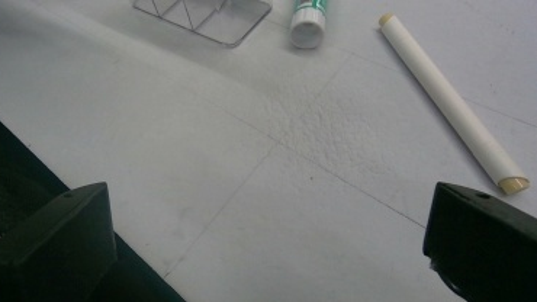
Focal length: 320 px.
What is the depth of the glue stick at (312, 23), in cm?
22.0
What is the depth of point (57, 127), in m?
0.24
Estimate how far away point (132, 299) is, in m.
0.18
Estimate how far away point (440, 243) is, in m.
0.09
